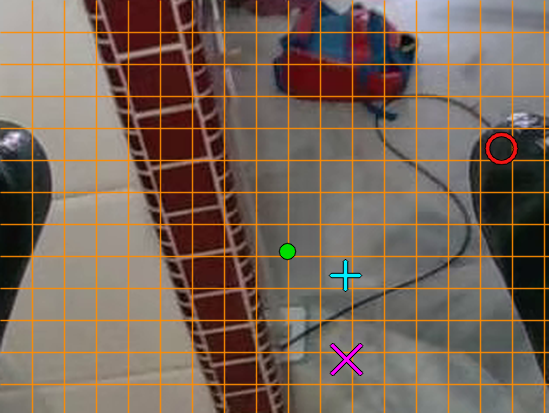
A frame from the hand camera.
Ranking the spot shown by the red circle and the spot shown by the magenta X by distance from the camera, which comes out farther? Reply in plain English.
For the spot shown by the red circle versus the spot shown by the magenta X, the deeper object is the spot shown by the magenta X.
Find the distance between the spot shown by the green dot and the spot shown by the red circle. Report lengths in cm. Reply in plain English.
The direct distance between the spot shown by the green dot and the spot shown by the red circle works out to 101.0 cm.
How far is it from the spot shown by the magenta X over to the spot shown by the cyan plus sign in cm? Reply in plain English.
The direct distance between the spot shown by the magenta X and the spot shown by the cyan plus sign works out to 14.0 cm.
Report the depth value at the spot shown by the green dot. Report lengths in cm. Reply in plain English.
The spot shown by the green dot lies at roughly 110.4 cm from the camera.
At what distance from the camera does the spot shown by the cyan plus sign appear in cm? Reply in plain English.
The depth at the spot shown by the cyan plus sign is 105.7 cm.
